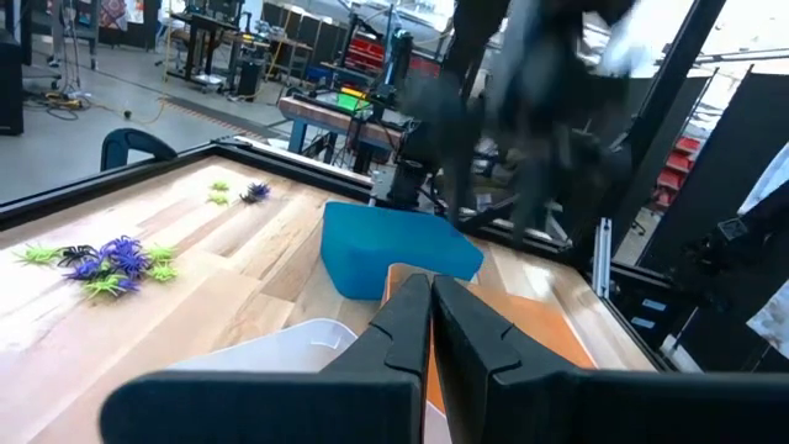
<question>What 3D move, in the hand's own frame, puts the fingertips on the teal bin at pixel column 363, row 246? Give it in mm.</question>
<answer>left: 48 mm, down: 111 mm, forward: 298 mm</answer>
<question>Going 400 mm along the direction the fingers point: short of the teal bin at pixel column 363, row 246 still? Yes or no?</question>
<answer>no</answer>
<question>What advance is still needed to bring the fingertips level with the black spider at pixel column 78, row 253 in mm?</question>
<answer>242 mm</answer>
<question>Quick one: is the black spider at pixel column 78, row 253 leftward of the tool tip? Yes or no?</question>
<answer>yes</answer>
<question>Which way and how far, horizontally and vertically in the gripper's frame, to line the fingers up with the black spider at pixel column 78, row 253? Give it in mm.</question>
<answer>left: 310 mm, down: 96 mm</answer>
